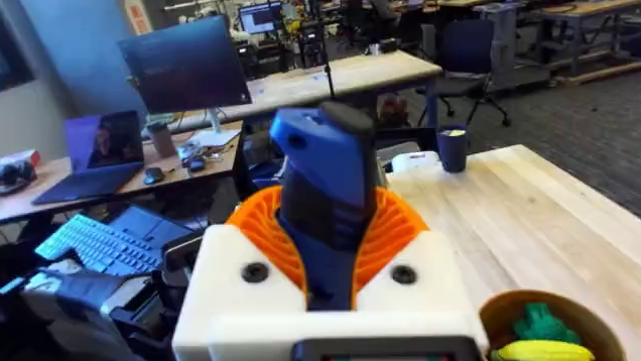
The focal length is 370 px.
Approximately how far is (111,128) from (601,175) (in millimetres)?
2840

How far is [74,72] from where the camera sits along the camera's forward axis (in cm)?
319.8

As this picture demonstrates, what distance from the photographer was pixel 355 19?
15.016 feet

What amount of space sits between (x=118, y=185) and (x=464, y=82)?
282.0cm

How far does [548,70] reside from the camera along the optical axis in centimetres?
398.6

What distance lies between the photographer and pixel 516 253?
0.63 m

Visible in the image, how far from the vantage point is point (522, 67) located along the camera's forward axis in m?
4.22

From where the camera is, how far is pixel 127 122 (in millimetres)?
1760

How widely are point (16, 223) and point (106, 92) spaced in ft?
6.78

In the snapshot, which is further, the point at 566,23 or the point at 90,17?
the point at 566,23

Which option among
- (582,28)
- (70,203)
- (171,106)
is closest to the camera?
(70,203)

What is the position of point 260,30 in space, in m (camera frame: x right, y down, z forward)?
(-0.650, -1.626, 3.981)

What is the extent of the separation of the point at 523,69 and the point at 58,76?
4.70 metres

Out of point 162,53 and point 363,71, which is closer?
point 162,53

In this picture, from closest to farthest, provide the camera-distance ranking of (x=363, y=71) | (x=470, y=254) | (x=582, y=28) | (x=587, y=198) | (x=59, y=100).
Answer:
(x=470, y=254), (x=587, y=198), (x=363, y=71), (x=59, y=100), (x=582, y=28)

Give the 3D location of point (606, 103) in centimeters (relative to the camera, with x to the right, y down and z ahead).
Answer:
(255.2, -69.0, 324.6)

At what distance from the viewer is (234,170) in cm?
153.8

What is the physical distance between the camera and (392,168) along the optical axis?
1.02 m

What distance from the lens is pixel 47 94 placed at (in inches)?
127.52

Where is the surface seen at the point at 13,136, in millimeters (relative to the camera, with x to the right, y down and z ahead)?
(-2259, -324, 2732)

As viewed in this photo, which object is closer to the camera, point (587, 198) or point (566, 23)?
point (587, 198)

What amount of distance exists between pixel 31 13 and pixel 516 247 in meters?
3.87

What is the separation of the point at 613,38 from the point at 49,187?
17.402 ft
